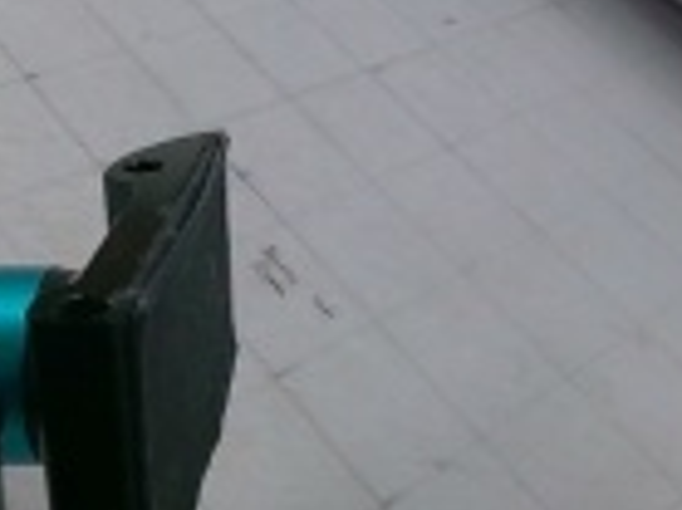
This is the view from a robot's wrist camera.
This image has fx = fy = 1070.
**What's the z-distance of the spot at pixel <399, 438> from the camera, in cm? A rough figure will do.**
~15cm

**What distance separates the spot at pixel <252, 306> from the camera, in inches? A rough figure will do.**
~6in

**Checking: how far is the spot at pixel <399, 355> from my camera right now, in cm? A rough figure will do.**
~16cm

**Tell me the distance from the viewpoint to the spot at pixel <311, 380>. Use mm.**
~155mm

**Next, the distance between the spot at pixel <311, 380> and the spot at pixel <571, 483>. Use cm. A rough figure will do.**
~4cm

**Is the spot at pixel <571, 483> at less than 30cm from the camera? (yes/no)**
Yes

